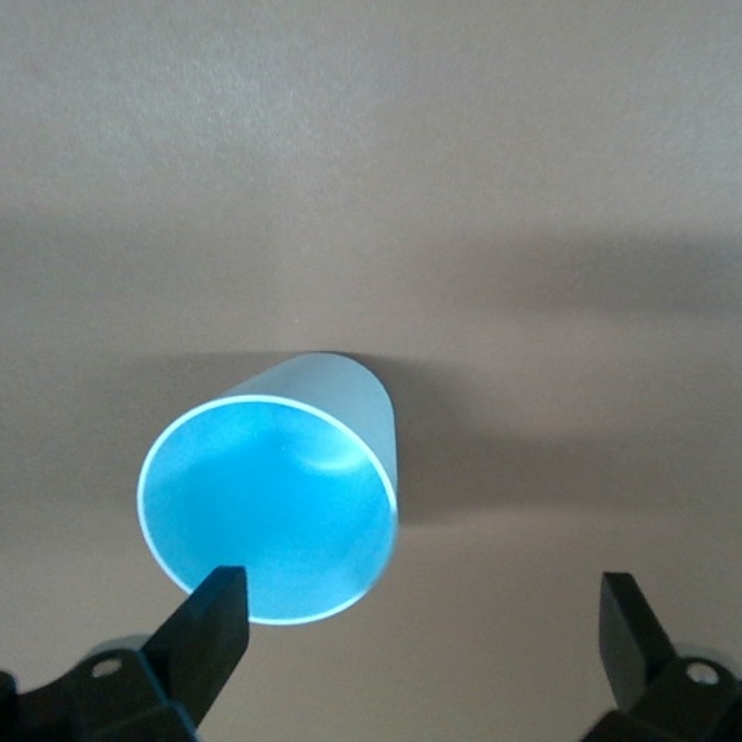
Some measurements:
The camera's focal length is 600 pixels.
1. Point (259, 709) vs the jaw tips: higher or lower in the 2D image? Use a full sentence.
In the 2D image, point (259, 709) appears lower than the jaw tips.
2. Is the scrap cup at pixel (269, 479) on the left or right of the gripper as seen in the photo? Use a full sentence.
In this image, the scrap cup at pixel (269, 479) sits on the gripper's left.
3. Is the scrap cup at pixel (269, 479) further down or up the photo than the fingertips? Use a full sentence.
In the photo, the scrap cup at pixel (269, 479) appears further up.
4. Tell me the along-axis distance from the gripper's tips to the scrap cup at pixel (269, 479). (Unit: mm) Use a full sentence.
In the pointing direction, the distance still to close between the jaws and the scrap cup at pixel (269, 479) is 76 mm.
